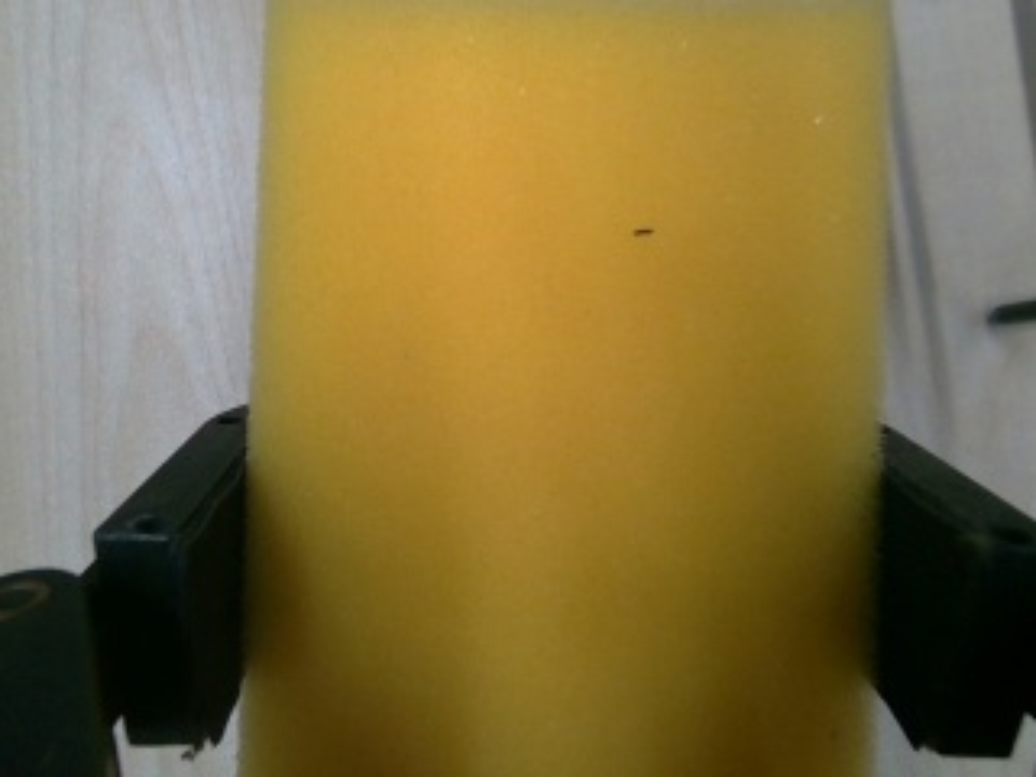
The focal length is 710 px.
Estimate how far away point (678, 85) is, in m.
0.064
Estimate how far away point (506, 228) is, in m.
0.063
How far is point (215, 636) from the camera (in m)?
0.067
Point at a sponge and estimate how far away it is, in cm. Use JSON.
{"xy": [568, 390], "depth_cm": 6.3}
